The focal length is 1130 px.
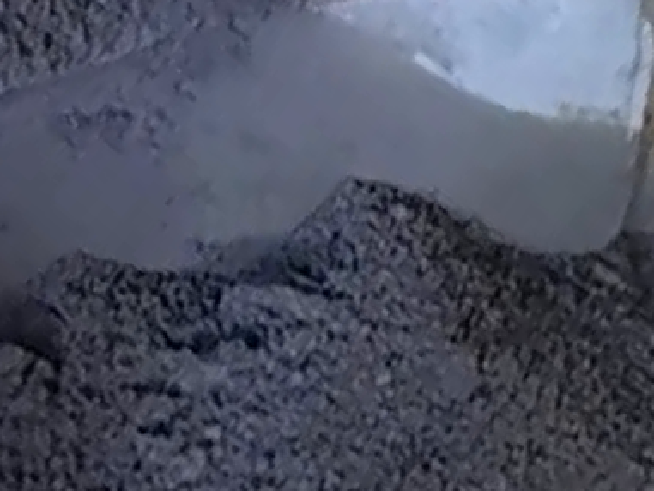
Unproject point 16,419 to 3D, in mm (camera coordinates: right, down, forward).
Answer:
(-308, 172, 1165)

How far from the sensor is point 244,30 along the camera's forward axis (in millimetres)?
1114

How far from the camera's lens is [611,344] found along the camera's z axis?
4.642ft

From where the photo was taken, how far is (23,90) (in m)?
1.058

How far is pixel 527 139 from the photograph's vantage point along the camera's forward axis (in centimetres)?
131.6

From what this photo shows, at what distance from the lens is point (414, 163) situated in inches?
51.08

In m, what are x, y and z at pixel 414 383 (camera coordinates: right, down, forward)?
(0.096, 0.149, 1.240)

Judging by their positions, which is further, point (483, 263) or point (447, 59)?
point (483, 263)

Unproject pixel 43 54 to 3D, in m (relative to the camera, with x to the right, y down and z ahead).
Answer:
(-0.259, -0.176, 1.046)

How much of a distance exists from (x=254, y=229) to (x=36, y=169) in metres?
0.262

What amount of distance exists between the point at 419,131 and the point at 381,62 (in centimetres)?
10.8

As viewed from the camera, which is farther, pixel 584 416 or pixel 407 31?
pixel 584 416

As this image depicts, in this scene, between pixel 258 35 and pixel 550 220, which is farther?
pixel 550 220

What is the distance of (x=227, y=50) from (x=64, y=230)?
10.06 inches

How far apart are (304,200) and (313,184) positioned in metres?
0.021

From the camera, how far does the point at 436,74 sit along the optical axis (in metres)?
1.222

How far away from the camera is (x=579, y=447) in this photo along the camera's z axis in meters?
1.300

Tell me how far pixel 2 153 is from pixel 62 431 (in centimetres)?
29.2

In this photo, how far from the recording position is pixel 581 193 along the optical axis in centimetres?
140.3

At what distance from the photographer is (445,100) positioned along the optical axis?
124.8 centimetres

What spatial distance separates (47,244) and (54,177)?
85mm
